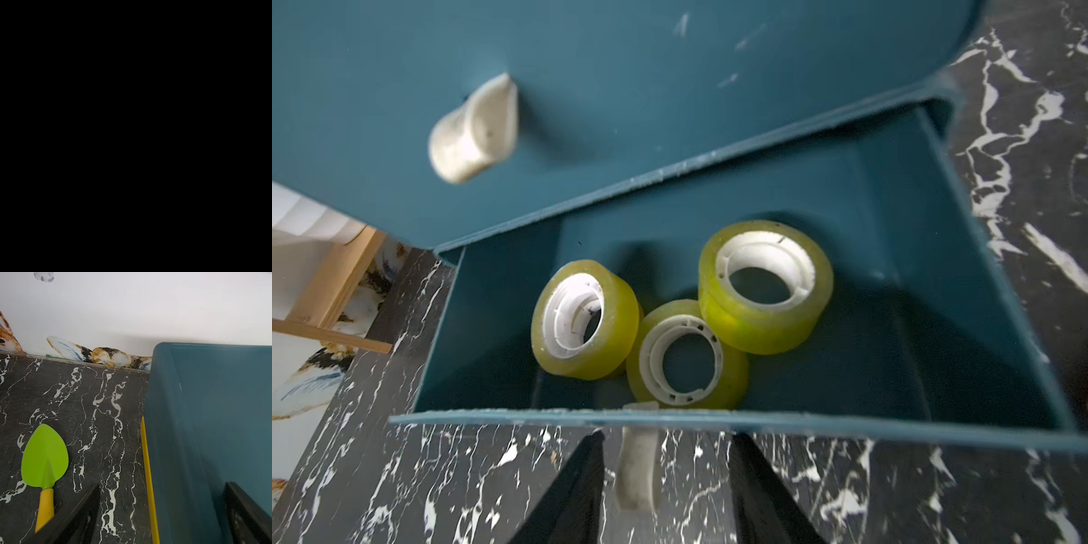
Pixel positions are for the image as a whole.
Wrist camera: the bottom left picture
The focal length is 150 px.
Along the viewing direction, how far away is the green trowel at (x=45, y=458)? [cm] 30.4cm
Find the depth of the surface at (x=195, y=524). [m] 0.079m
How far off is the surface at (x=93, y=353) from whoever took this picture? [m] 0.422m
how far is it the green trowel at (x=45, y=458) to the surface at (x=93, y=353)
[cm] 25.2cm
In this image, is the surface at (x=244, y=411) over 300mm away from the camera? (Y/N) N
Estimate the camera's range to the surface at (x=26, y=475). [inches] 11.5in
